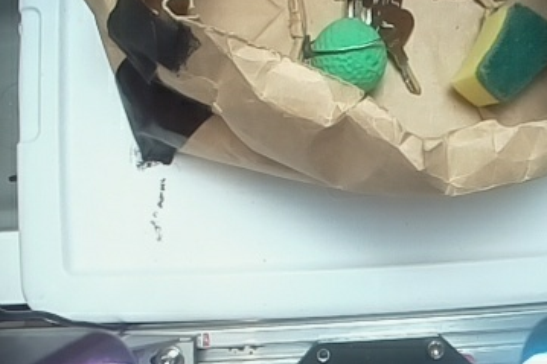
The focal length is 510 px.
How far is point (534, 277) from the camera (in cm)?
28.1
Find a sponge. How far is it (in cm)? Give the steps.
Position in the image: (517, 41)
Edges: (460, 92), (544, 19)
Span in pixels = sqrt((544 - 460)**2 + (92 - 19)**2) = 111 px
Physical span ~ 5.8 cm
Distance = focal length * physical span / span in pixels = 510 * 5.8 / 111 = 26.6 cm
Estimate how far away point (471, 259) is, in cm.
28.2
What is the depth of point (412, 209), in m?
0.283
